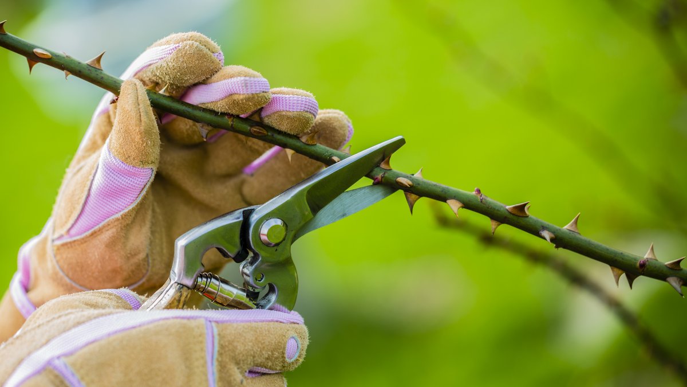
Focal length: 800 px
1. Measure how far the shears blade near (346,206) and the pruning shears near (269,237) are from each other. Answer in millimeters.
Estimated: 40 millimeters.
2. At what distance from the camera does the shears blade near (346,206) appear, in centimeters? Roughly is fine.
I'd estimate 34 centimeters.
